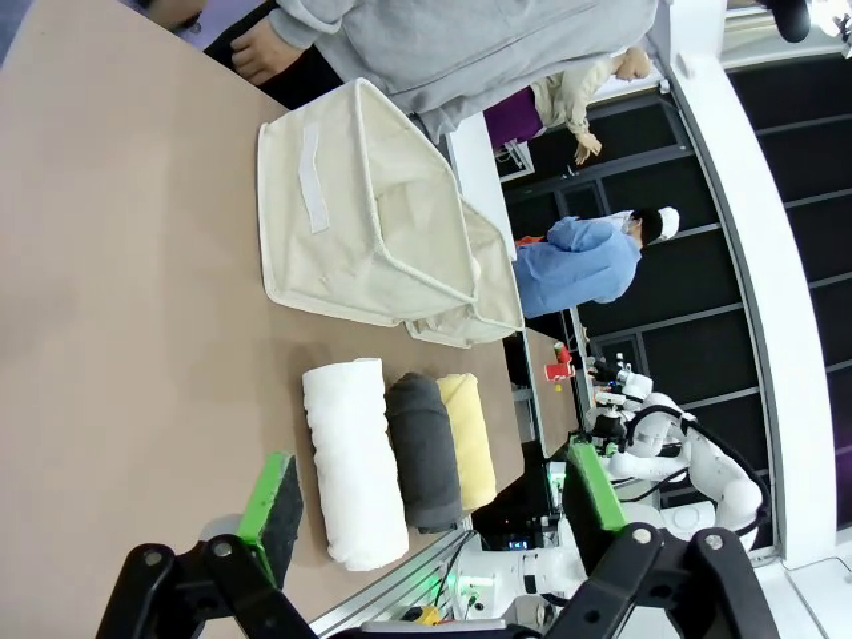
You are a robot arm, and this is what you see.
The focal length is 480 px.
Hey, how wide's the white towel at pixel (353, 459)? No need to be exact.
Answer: 3 inches
